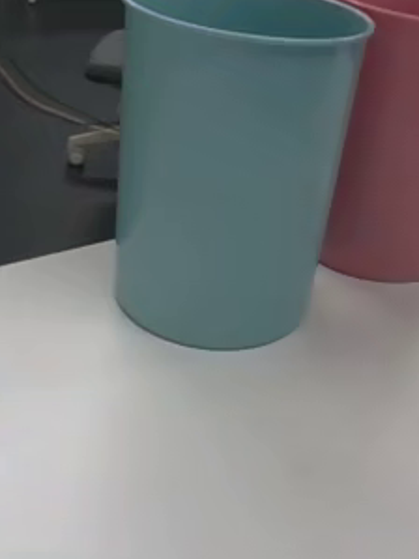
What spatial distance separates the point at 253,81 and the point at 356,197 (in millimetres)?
191

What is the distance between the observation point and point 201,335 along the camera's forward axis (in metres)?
0.459

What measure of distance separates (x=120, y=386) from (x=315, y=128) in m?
0.181

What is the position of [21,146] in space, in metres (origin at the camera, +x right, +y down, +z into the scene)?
(-0.653, -0.466, 2.578)

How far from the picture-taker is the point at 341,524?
0.365 metres

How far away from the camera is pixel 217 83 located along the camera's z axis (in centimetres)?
36.2

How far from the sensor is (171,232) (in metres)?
0.425

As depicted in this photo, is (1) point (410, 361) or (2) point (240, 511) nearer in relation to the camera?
(2) point (240, 511)

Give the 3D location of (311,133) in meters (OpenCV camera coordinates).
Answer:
(0.056, -0.080, 0.394)

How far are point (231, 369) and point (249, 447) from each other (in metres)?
0.063

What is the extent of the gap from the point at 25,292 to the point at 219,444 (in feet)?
0.577

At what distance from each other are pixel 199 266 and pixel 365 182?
6.17 inches

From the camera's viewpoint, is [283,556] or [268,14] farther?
[268,14]

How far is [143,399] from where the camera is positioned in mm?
422

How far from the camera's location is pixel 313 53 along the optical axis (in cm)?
35.8

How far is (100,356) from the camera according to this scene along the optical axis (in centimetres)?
44.9

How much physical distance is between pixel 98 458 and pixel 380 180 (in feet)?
0.882

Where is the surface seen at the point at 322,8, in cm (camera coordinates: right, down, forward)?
(7.3, -17.7, 45.8)

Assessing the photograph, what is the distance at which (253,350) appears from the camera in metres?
0.472

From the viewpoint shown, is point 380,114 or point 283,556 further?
point 380,114

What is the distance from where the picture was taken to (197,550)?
1.133 feet
